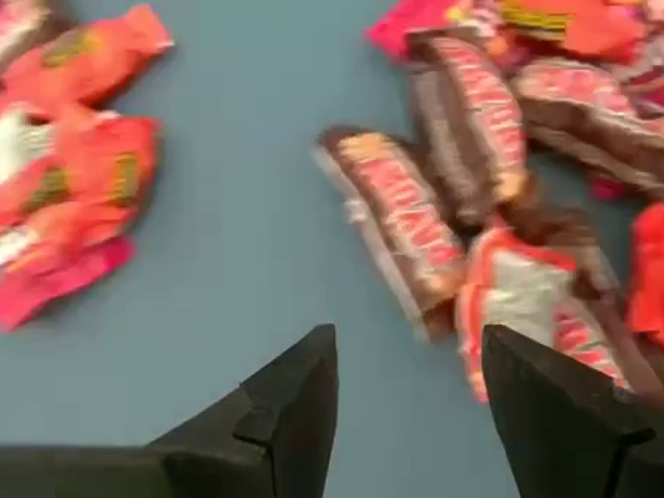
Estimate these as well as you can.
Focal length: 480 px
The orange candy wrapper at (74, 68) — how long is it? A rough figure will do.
Roughly 8 centimeters at its longest.
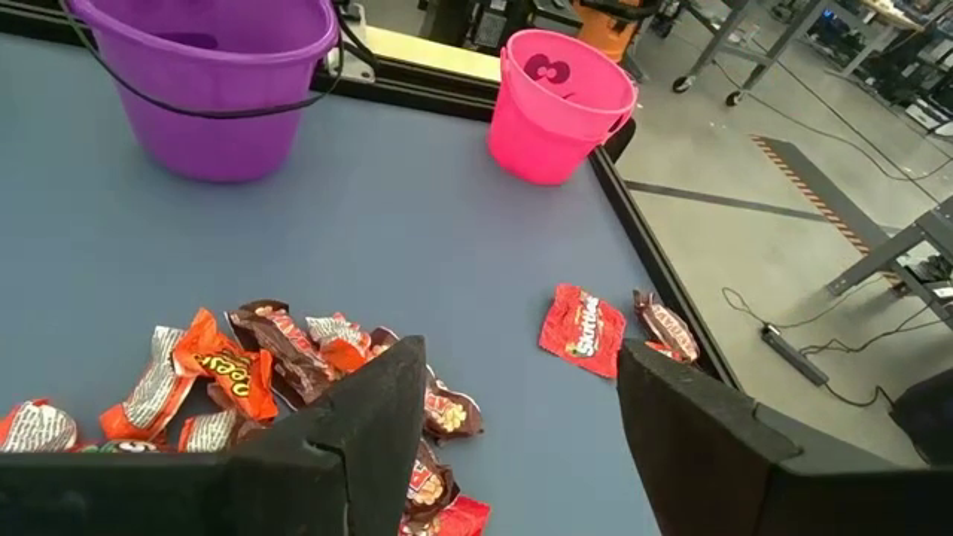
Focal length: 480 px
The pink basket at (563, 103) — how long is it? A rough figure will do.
Roughly 17 centimeters at its longest.
